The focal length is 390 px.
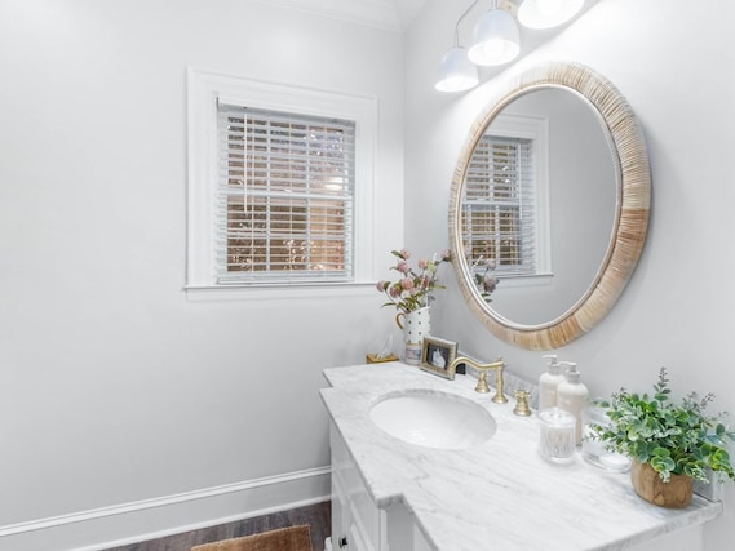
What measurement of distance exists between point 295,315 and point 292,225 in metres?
0.49

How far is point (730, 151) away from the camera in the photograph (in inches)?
29.6

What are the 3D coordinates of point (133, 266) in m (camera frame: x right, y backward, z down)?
(-1.08, -1.87, -0.04)

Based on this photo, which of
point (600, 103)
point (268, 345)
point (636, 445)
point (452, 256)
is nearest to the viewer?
point (636, 445)

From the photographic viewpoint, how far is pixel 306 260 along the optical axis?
2.15 meters

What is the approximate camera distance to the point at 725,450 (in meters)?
0.69

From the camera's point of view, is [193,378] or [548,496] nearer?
[548,496]

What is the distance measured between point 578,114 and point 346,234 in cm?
136

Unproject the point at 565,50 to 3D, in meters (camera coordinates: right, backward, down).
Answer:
(0.59, -1.14, -0.67)

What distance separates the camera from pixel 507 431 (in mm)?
1085

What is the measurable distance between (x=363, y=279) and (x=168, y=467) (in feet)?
4.43

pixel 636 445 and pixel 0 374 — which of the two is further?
pixel 0 374

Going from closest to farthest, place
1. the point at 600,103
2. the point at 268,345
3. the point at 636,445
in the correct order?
the point at 636,445, the point at 600,103, the point at 268,345

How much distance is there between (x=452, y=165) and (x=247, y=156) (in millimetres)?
1047

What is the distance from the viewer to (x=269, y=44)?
204cm

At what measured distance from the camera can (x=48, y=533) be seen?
70.9 inches

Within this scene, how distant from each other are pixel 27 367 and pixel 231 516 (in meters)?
1.17

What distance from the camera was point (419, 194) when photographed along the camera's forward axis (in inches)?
81.6

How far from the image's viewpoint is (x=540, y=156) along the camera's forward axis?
1.23 metres

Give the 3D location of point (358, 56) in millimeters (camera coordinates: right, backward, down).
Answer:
(-46, -2188, -1231)

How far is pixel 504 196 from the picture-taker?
4.56ft

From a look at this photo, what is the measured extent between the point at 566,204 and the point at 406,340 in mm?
924

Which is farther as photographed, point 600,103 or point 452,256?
point 452,256
